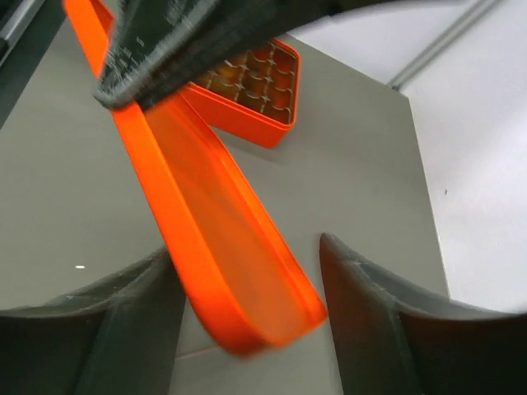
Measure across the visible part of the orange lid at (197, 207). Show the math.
Real size ~ 9.3 cm
Edge pixels: (133, 104), (282, 345)
Size in pixels = sqrt((282 - 133)**2 + (345 - 104)**2) = 283 px
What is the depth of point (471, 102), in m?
0.638
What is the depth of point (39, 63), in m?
0.400
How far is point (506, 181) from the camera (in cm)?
53.9
